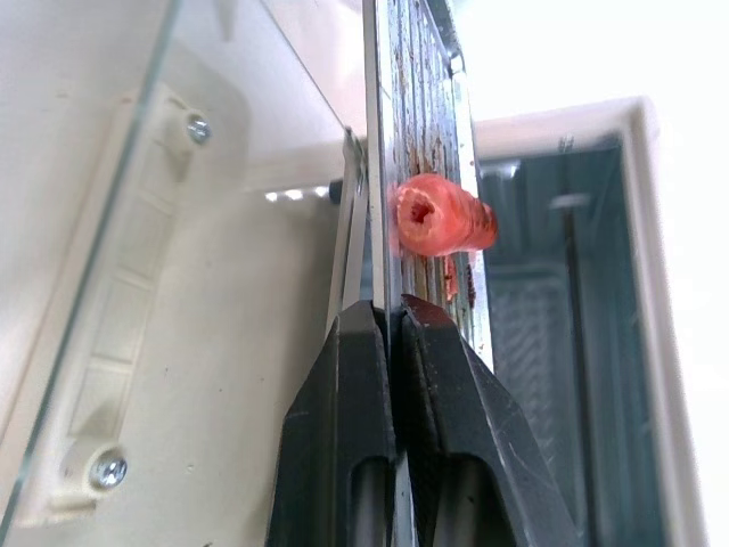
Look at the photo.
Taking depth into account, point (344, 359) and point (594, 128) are 22 cm apart.
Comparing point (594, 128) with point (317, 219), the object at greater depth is point (317, 219).
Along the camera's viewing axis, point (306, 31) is 30 cm out.
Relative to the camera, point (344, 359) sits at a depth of 7 cm.
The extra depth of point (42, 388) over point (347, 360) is 5 cm.
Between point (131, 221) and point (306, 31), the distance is 21 cm.
